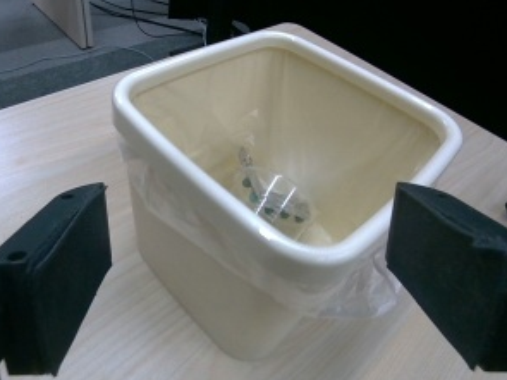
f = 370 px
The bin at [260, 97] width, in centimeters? roughly 21.4 centimeters
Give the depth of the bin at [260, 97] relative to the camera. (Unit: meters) roughly 0.310 meters
